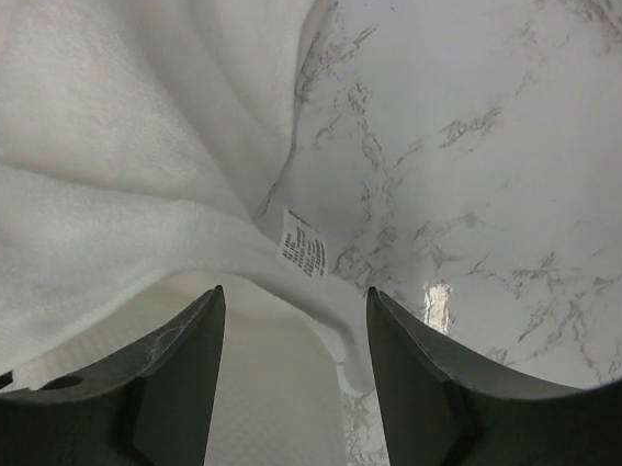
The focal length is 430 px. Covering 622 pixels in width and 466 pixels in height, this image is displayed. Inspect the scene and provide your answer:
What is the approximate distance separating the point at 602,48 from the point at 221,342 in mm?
263

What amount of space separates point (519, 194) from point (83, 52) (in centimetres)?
24.2

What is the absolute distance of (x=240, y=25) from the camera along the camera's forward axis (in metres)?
0.285

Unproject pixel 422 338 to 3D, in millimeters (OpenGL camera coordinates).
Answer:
(26, -25, -101)

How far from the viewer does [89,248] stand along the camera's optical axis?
0.175 meters

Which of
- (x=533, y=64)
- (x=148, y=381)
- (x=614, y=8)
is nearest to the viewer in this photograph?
(x=148, y=381)

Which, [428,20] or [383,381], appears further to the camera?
[428,20]

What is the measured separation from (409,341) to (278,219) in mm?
187

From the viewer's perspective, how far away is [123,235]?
6.84 inches

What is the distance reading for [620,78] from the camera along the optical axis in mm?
245

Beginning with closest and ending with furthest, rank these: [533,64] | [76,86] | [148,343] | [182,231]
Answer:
[148,343], [182,231], [76,86], [533,64]

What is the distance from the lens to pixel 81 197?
183 millimetres

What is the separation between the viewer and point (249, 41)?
11.20 inches

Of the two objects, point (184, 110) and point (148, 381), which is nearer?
point (148, 381)

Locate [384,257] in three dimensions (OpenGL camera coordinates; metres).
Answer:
(0.045, -0.015, -0.264)

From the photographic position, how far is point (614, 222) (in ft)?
0.793

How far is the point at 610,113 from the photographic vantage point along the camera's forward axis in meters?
0.245

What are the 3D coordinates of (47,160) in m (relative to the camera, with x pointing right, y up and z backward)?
(-0.128, 0.035, -0.204)

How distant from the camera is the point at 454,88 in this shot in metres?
0.261

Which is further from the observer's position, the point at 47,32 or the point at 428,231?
the point at 428,231

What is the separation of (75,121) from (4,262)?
7.2cm

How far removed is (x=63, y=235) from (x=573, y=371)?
10.73 inches

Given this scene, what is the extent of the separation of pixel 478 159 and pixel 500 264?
0.207ft
